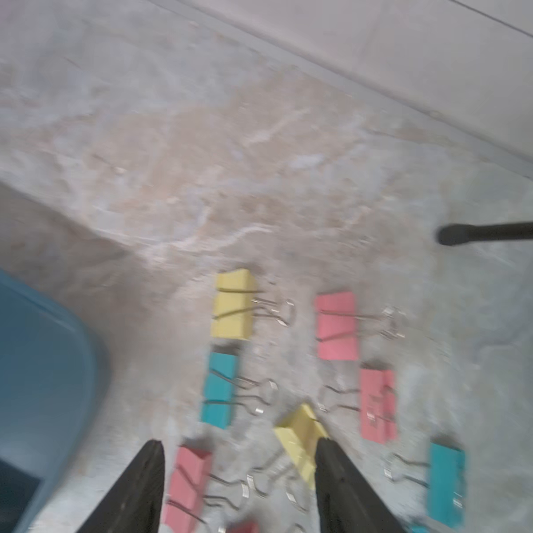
Operator: How far must the jaws travel forward to reach the level of the pink clip at (378,424)?
Robot: 9.8 centimetres
Operator: The pink clip at (378,424) sits on which side of the fingers, left or right?
Robot: right
Operator: Report the distance the yellow clip at (298,430) lies ahead of the fingertips along the gripper's heading.
Robot: 9.3 centimetres
Operator: How far is the teal binder clip at (224,380) in front of your fingers, counting only the gripper's forward direction?
Robot: 11.3 centimetres
Operator: How should I move, left or right, to get my gripper in line with the yellow clip at (298,430)?
Robot: right
Operator: The teal binder clip at (224,380), left of the hand or right of it?
Robot: left
